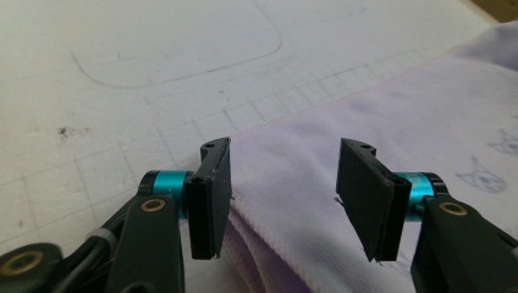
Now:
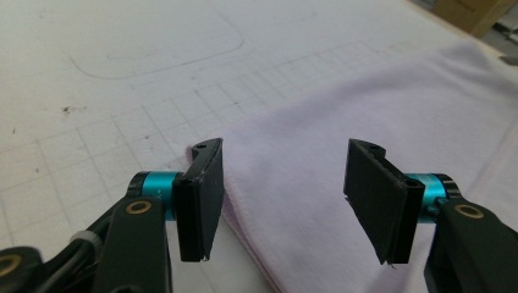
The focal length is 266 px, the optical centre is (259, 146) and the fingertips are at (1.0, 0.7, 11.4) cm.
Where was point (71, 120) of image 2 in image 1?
[69, 147]
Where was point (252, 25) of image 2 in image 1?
[292, 20]
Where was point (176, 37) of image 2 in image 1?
[203, 32]
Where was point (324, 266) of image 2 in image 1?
out of view
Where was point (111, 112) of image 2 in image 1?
[120, 138]
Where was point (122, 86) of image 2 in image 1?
[135, 99]
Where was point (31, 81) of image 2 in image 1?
[21, 86]
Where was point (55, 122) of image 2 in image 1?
[48, 150]
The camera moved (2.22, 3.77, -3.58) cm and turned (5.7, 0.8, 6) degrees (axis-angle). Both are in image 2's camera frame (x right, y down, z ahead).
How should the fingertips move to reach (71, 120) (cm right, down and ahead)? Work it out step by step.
Same point in image 1: (69, 147)
Lens distortion: small
Corrected for the turn = (69, 147) rotated by (-5.7, -0.8, -6) degrees = (64, 194)
Parallax in y = 194 - 120 = 74 px
Pixels from centre = 194 - 146 = 48 px
Depth = (focal length * move down - pixels from centre * move ahead) / parallax = (266 * 3.77 - 48 * (-3.58)) / 74 = (1002.82 - (-171.84)) / 74 = 1174.66 / 74 = 15.9 cm
Right of the camera = (x - centre x) * depth / focal length = (71 - 259) * 15.9 / 266 = -11.2 cm
Down from the camera = (y - centre y) * depth / focal length = (120 - 146) * 15.9 / 266 = -1.6 cm
From the fingertips = (right, down, depth) - fingertips = (-11.2, -1.6, 15.9) - (1.0, 0.7, 11.4) = (-12.2, -2.3, 4.5) cm
Between the fingers? no
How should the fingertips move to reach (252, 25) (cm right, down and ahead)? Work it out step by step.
Same point in image 1: (292, 20)
Lens distortion: small
Corrected for the turn = (292, 20) rotated by (-5.7, -0.8, -6) degrees = (276, 49)
Parallax in x = 276 - 252 = 24 px
Pixels from centre = 276 - 259 = 17 px
Depth = (focal length * move right - pixels from centre * move ahead) / parallax = (266 * 2.22 - 17 * (-3.58)) / 24 = (590.52 - (-60.86)) / 24 = 651.38 / 24 = 27.1 cm
Right of the camera = (x - centre x) * depth / focal length = (252 - 259) * 27.1 / 266 = -0.7 cm
Down from the camera = (y - centre y) * depth / focal length = (25 - 146) * 27.1 / 266 = -12.3 cm
From the fingertips = (right, down, depth) - fingertips = (-0.7, -12.3, 27.1) - (1.0, 0.7, 11.4) = (-1.7, -13.0, 15.7) cm
Between the fingers? no
